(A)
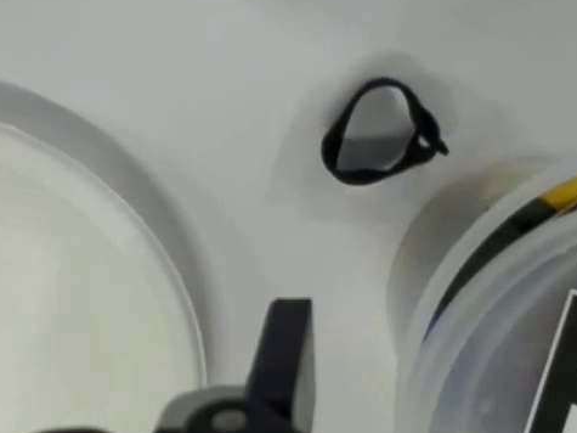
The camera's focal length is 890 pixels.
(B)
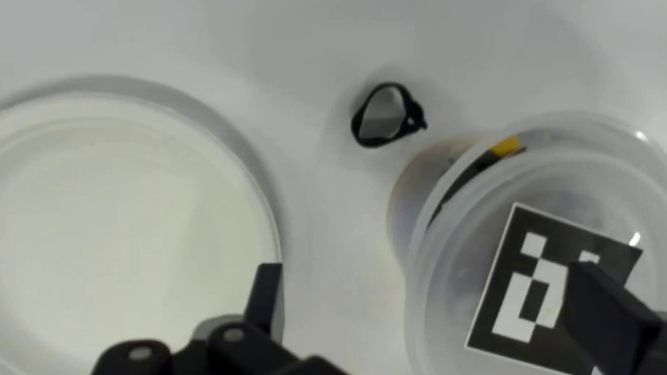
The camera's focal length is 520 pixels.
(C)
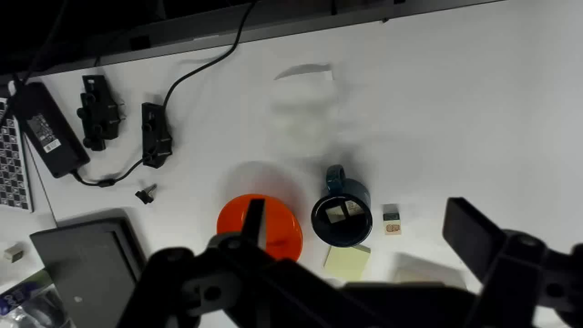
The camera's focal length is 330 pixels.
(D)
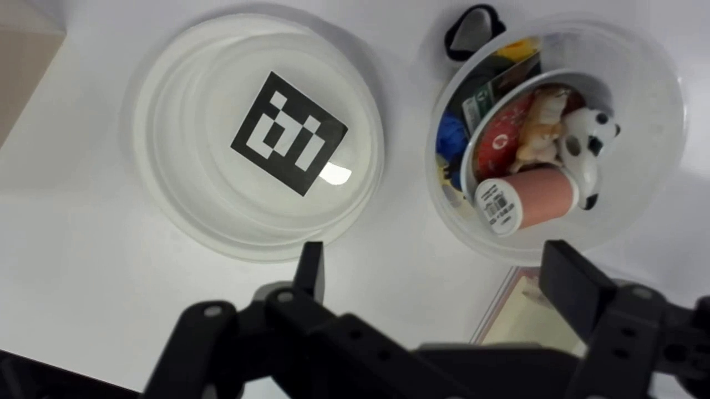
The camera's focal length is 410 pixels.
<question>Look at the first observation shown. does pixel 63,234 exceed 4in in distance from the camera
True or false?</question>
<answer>true</answer>
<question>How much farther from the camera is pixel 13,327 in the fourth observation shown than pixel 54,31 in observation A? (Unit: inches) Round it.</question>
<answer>3</answer>
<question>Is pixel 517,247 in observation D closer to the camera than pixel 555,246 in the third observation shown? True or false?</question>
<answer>true</answer>
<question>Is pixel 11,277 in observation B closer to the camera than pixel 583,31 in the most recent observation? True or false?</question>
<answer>false</answer>
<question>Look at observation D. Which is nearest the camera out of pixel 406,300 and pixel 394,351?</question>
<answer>pixel 394,351</answer>
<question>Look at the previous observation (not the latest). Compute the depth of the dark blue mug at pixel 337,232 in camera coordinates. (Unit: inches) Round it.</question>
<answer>23</answer>
